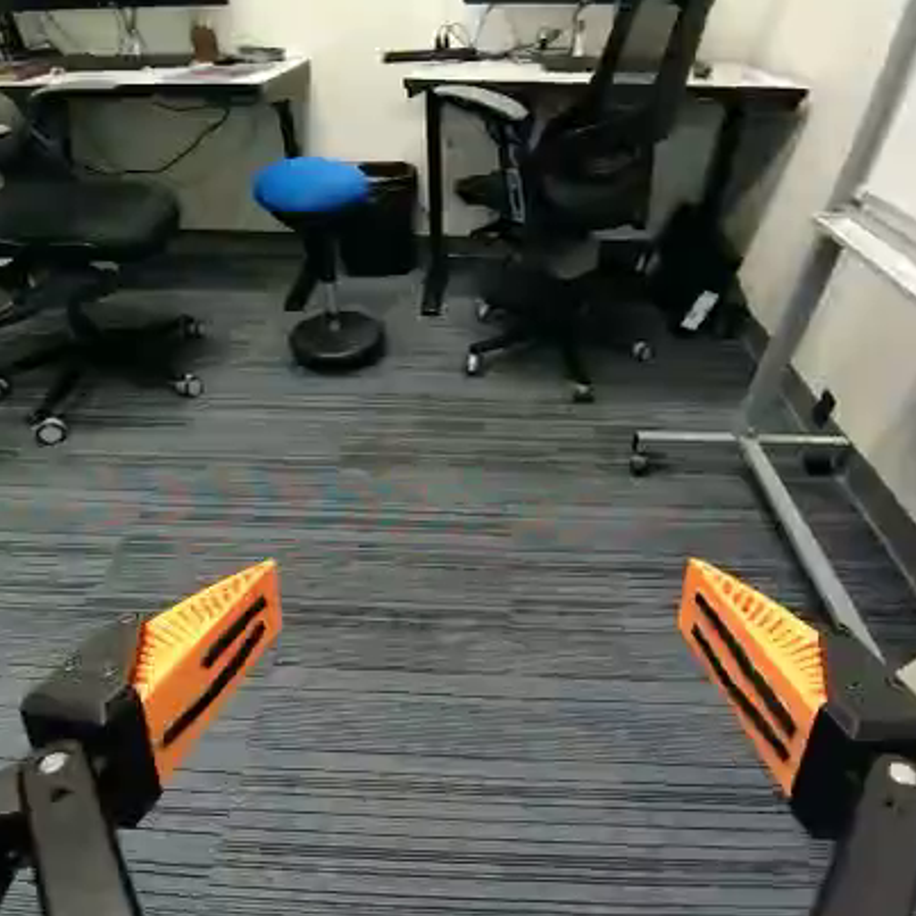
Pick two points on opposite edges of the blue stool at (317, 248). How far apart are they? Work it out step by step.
Physical size ≈ 60.7 cm
Opposite edges: (308, 158), (331, 369)
Size in the image = √((331 - 308)² + (369 - 158)²) = 212 px
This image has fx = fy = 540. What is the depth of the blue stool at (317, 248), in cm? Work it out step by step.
Distance = focal length · physical size / size in the image = 540 · 60.7 / 212 = 154.6 cm
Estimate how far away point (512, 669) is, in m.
1.050
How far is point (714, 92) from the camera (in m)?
1.629
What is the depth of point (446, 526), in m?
1.324
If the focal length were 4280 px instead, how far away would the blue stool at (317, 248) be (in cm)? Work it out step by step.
Distance = focal length · physical size / size in the image = 4280 · 60.7 / 212 = 1225.5 cm
